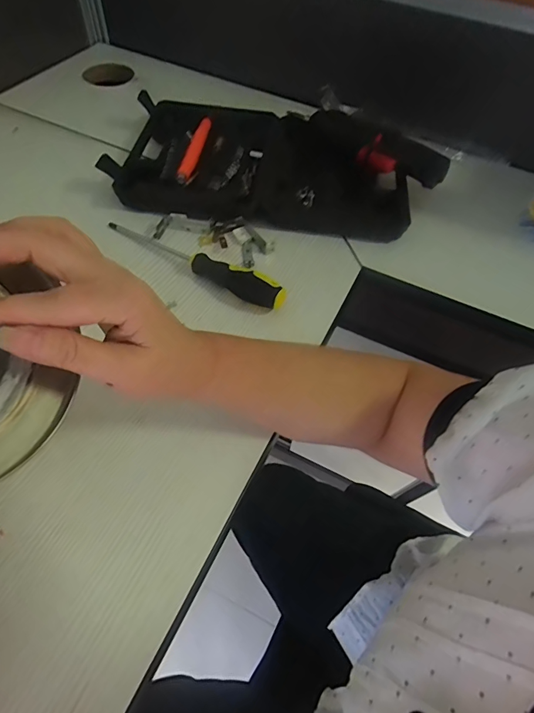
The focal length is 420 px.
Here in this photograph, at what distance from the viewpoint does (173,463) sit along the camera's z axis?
335 millimetres

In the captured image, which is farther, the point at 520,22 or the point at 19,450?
the point at 520,22

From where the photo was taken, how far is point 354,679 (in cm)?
27.1

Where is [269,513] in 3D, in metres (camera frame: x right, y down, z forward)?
(0.004, 0.220, 0.592)

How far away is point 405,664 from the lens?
249 millimetres

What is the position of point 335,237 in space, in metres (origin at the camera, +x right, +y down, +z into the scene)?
(0.080, -0.137, 0.487)

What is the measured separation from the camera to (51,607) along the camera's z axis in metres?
0.28

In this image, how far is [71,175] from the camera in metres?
0.53

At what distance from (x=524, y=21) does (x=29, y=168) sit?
2.040ft

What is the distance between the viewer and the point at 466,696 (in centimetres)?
22.1

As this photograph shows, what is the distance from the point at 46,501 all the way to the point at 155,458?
82 millimetres

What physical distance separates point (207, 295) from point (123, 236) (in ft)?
0.42

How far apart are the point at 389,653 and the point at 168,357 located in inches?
8.88

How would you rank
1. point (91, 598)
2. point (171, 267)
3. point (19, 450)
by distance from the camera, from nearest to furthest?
point (19, 450) < point (91, 598) < point (171, 267)

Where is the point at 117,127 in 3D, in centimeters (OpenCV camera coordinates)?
(-21.2, -32.6, 60.0)

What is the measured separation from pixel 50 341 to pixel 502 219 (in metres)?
0.57

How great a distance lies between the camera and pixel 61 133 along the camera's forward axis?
572 mm

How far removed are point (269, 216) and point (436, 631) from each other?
408mm

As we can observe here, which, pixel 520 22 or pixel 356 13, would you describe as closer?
pixel 520 22

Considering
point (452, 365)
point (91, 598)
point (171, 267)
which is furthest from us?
point (452, 365)

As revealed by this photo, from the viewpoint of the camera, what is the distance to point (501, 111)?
64.4 cm

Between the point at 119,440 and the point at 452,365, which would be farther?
the point at 452,365

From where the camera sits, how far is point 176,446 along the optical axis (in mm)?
339
